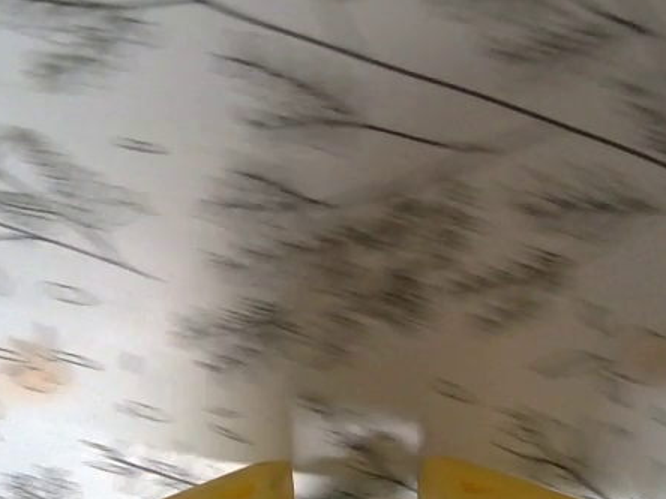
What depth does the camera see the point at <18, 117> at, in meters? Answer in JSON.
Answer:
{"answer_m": 0.082}
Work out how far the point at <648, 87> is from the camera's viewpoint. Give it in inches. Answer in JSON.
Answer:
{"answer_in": 2.8}
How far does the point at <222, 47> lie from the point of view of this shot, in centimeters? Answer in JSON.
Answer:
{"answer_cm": 7.5}
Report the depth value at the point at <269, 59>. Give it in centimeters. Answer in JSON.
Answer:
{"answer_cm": 7.5}
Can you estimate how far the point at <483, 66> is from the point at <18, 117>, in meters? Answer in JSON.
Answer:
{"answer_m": 0.063}
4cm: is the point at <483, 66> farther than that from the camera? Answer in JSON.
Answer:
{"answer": true}
